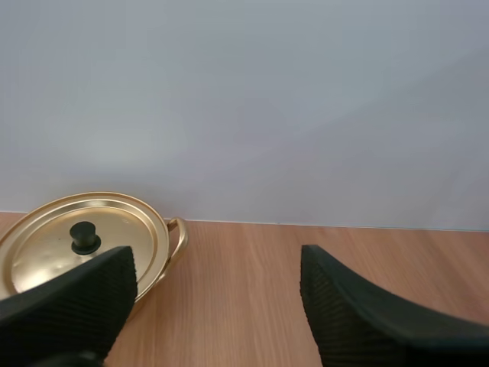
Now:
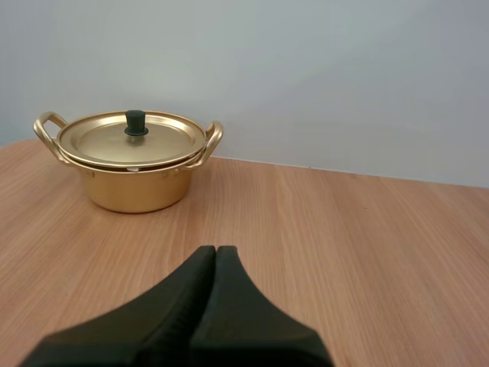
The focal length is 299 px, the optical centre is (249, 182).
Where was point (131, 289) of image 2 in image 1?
out of view
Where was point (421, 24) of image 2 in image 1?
[400, 98]
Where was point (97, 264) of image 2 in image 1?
out of view
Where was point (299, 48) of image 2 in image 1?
[268, 122]
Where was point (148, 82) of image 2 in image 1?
[92, 157]
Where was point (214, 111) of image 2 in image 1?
[174, 181]
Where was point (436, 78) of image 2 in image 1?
[410, 145]
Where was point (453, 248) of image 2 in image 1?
hidden
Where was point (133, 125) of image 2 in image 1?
[82, 244]
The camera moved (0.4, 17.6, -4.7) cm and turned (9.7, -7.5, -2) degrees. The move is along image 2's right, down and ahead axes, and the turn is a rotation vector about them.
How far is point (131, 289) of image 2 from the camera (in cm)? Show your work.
Match in image 1: out of view, so can't triangulate
Estimated depth ≈ 26.3 cm
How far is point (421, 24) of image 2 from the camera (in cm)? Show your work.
Match in image 1: (400, 98)
Lens distortion: small
With the camera's turn undone = (400, 98) rotated by (-9.7, 7.5, 2) degrees = (449, 152)
Shift in y = 152 − 24 = 128 px
Pixels from centre = 152 − 182 = -30 px
Depth = (focal length × move down − pixels from centre × move ahead) / shift = (299 × 17.6 − (-30) × (-4.7)) / 128 = (5262.4 − 141) / 128 = 5121.4 / 128 = 40.0 cm
